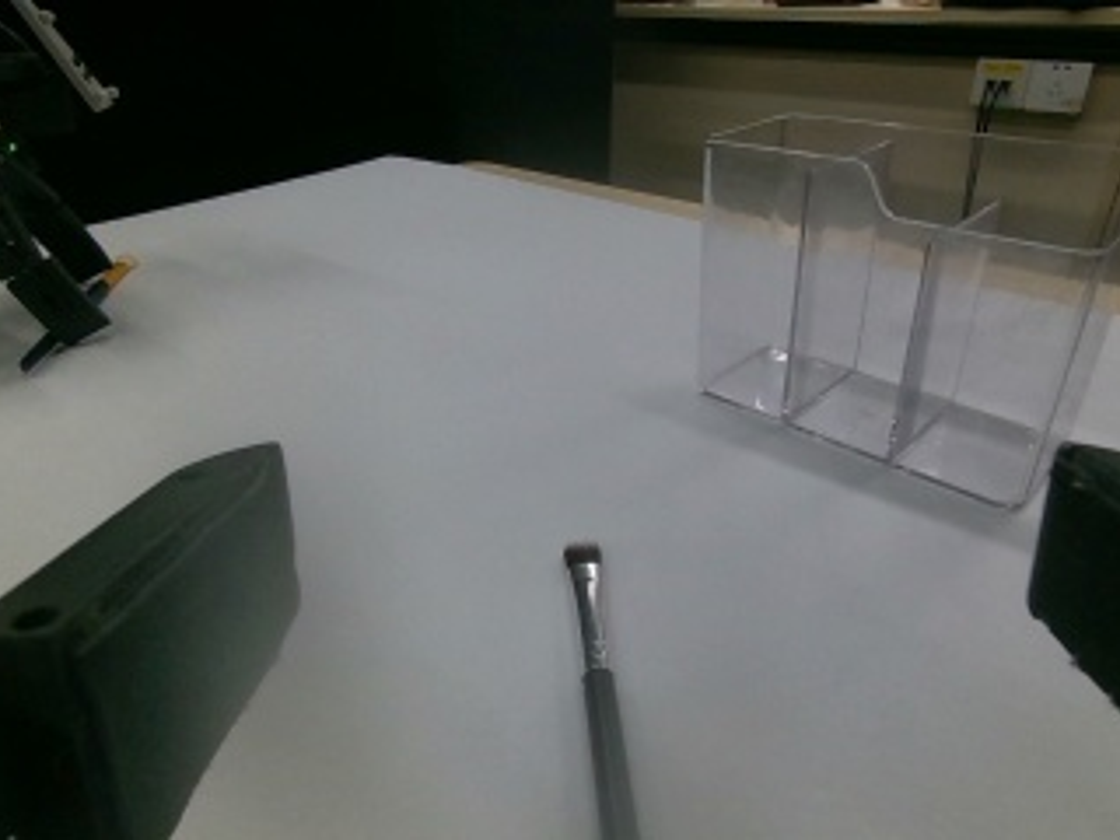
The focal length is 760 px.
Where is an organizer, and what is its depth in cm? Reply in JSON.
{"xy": [918, 250], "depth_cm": 22.3}
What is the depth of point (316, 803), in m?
0.16
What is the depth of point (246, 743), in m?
0.17
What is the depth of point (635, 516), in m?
0.24
